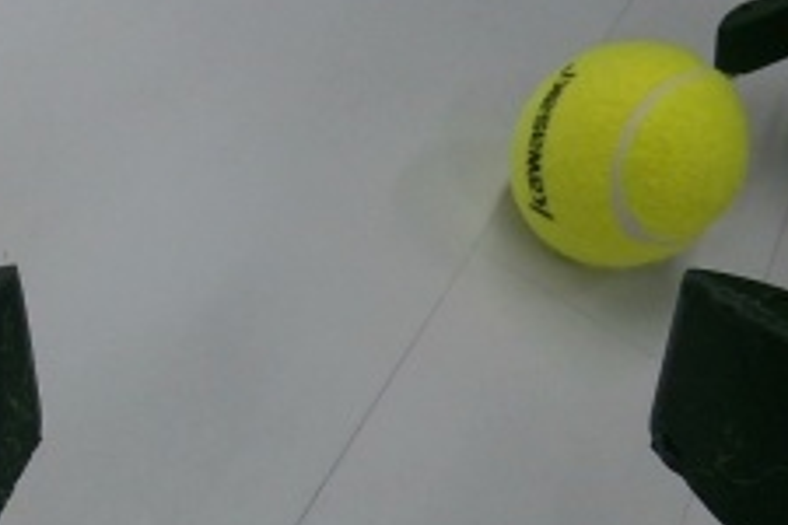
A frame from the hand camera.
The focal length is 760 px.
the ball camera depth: 205 mm.
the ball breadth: 64 mm.
